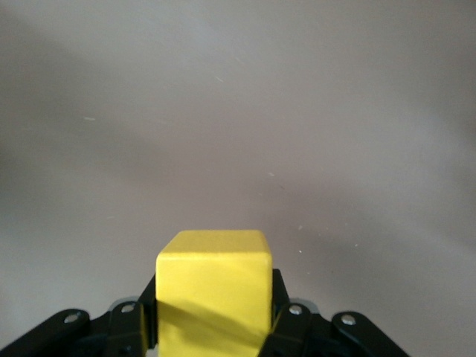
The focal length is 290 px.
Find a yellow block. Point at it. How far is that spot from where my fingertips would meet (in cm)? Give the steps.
Where the fingertips would meet: at (220, 284), depth: about 16.4 cm
Yellow block: at (213, 277), depth: about 12.2 cm
Ahead = object depth - fingertip depth = 12.2 - 16.4 = -4.2 cm
Right of the fingertips: about 0.0 cm
Down from the fingertips: about -1.9 cm
Distance = sqrt(ahead^2 + right^2 + down^2) = sqrt((-4.2)^2 + 0.0^2 + (-1.9)^2) = 4.6 cm
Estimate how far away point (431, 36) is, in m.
0.326
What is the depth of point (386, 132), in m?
0.357
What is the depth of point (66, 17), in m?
0.369
